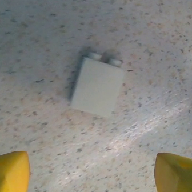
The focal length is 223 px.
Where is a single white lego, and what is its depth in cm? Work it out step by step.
Position in the image: (98, 85)
Edge pixels: (76, 78), (119, 90)
Apparent span = √((119 − 76)² + (90 − 78)²) = 45 px
Real span ≈ 3.3 cm
Distance = focal length × real span ÷ apparent span = 223 × 3.3 ÷ 45 = 16.4 cm
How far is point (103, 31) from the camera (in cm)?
17.1
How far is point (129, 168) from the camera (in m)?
0.19
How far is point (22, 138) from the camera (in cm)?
17.9
